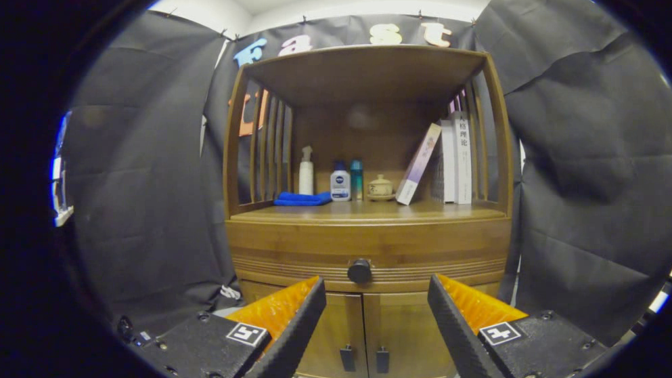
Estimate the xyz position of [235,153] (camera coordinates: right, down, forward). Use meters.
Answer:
(-0.219, -0.086, 0.427)

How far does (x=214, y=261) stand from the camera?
4.214ft

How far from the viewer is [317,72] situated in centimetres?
45.7

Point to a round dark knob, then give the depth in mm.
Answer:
(359, 270), 313 mm

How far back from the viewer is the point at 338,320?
1.140ft

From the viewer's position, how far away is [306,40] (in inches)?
45.29

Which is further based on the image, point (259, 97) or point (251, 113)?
point (251, 113)

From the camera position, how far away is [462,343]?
59 millimetres

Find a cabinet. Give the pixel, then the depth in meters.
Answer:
(369, 236), 0.339 meters

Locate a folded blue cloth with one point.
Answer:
(302, 198)

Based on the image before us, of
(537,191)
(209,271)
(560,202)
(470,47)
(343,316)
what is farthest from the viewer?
(209,271)

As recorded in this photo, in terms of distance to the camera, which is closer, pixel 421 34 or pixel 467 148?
pixel 467 148

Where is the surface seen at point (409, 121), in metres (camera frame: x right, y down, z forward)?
(0.229, -0.254, 0.650)

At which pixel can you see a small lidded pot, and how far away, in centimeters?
(380,186), 60.3 centimeters

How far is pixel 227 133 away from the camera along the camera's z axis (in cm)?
39.8

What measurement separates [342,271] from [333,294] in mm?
57

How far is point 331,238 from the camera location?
0.353 meters

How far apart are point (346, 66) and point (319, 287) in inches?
19.60

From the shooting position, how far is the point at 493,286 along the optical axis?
285 millimetres

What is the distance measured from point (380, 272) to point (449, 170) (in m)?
0.329

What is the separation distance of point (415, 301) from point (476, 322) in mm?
299
